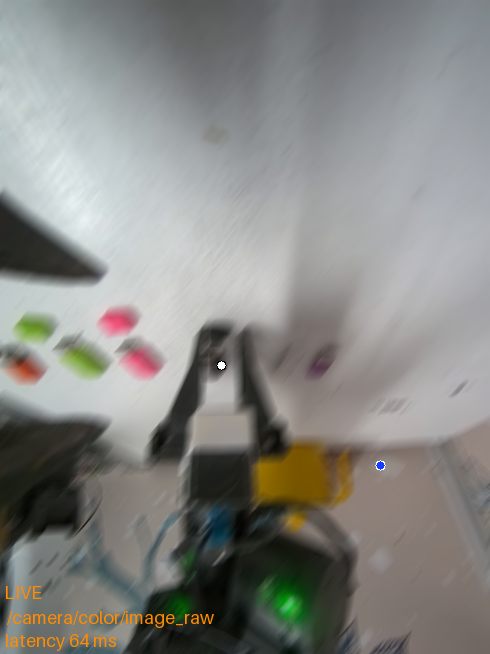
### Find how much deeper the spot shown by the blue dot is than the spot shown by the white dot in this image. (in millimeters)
398

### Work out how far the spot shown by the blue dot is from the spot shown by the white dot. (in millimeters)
621

